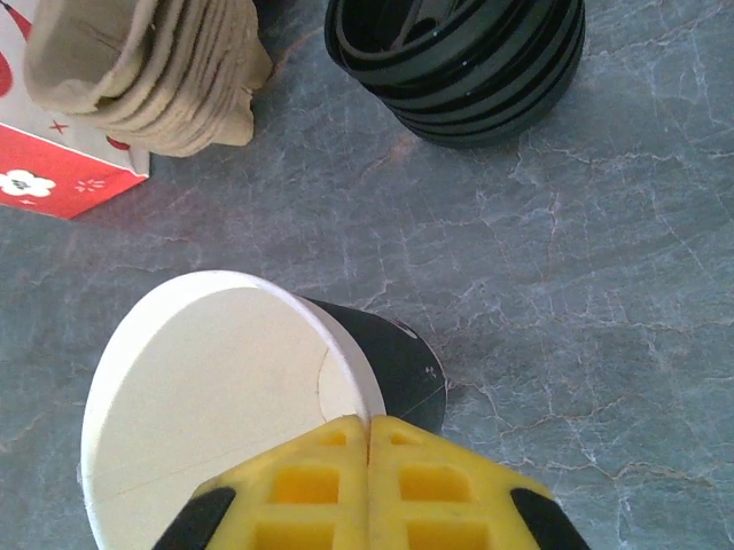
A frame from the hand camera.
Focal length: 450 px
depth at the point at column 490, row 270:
0.208 meters
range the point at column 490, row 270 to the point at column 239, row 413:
0.124 meters
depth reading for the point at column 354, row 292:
0.239 meters
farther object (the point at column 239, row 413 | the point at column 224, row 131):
The point at column 224, row 131
